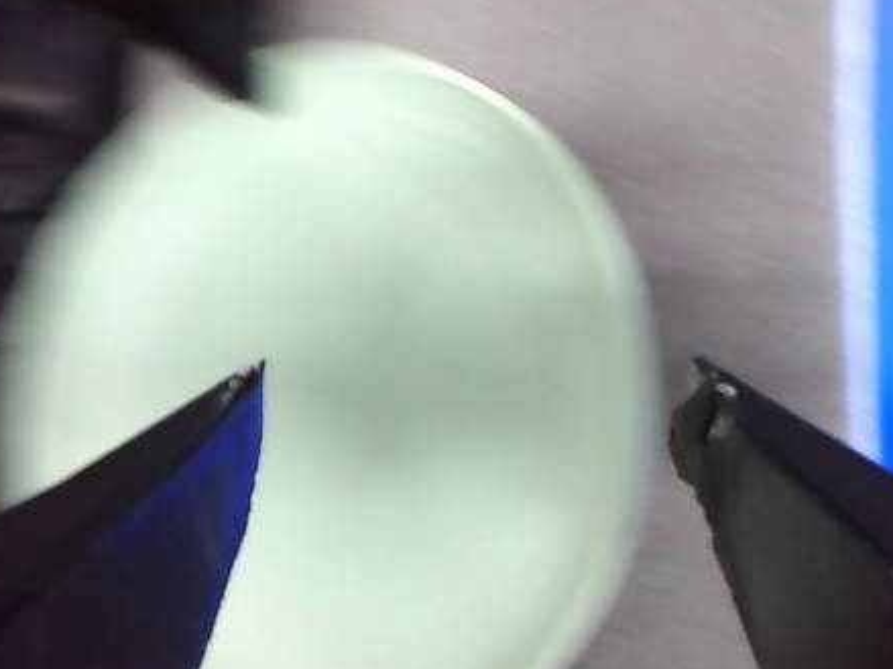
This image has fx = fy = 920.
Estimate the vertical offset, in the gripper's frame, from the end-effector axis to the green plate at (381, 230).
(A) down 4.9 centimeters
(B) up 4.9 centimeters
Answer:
(A)
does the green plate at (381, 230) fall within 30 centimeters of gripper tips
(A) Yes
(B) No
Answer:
(A)
